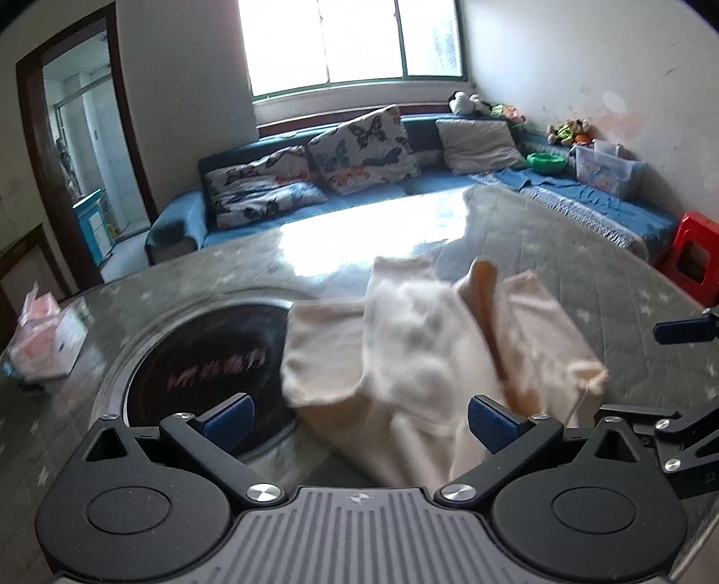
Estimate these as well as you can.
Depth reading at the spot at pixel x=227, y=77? 1.49 metres
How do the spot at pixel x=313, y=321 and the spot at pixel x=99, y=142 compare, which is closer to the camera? the spot at pixel x=313, y=321
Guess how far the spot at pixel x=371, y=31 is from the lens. 2.06 metres
